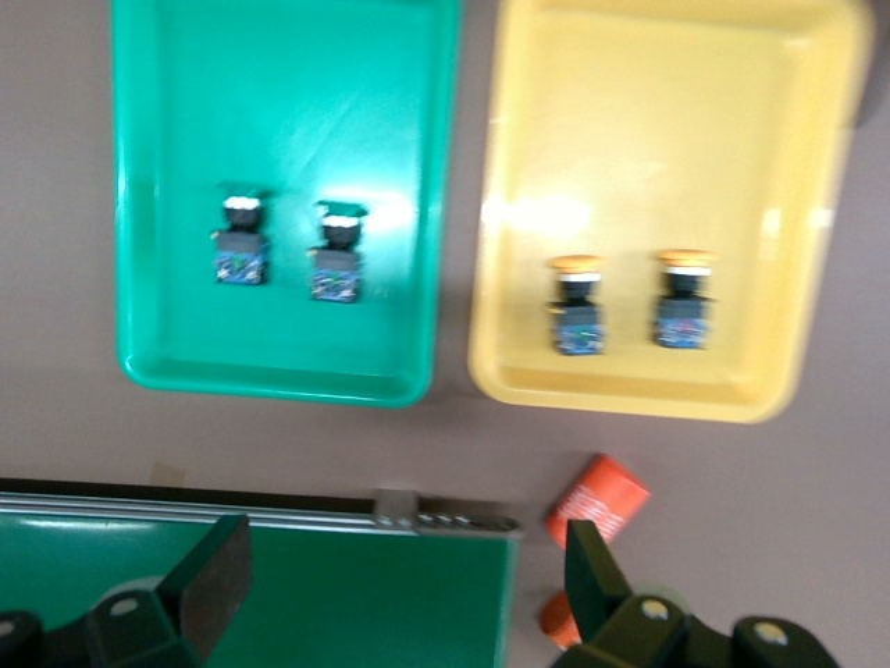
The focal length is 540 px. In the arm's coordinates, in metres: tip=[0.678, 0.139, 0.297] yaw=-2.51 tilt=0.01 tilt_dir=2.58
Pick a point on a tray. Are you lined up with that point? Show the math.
Tray: at (308, 100)
Spot straight below the gripper: (430, 366)
Error right in the image ≈ -0.094 m
Error up in the image ≈ 0.212 m
Image right, in the arm's axes = (cos(yaw), sin(yaw)) = (cos(-2.51), sin(-2.51)) = (-0.807, -0.590)
Image up, in the arm's axes = (-sin(yaw), cos(yaw)) = (0.590, -0.807)
Move = error right * image right + error up * image up = -0.094 * (-0.807, -0.590) + 0.212 * (0.590, -0.807) = (0.201, -0.116) m
Goal = tip + move = (0.678, 0.139) + (0.201, -0.116) = (0.879, 0.023) m
Length of the move = sqrt(0.201^2 + (-0.116)^2) = 0.232 m
Lined up (within 0.02 m)? 0.232 >= 0.02, so no
